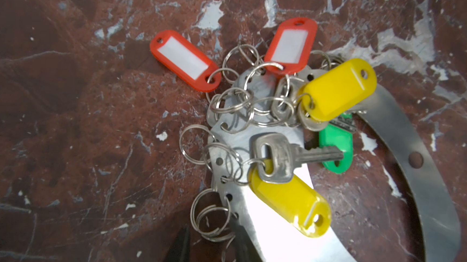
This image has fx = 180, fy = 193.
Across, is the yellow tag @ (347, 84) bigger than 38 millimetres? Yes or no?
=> no
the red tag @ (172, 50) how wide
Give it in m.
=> 0.019 metres
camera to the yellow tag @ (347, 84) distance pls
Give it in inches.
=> 3.9 inches
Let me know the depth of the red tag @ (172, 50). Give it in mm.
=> 109 millimetres
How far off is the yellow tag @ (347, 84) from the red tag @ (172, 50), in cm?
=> 10.1 centimetres
